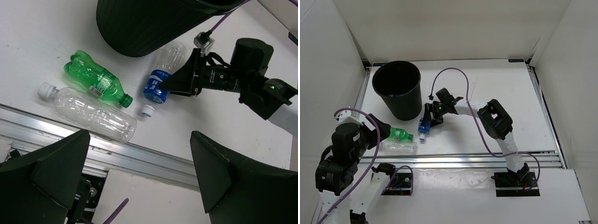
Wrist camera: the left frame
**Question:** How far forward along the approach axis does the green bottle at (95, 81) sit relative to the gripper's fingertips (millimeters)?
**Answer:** 210 mm.

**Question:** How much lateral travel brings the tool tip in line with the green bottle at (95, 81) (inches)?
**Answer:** Left 3.9 in.

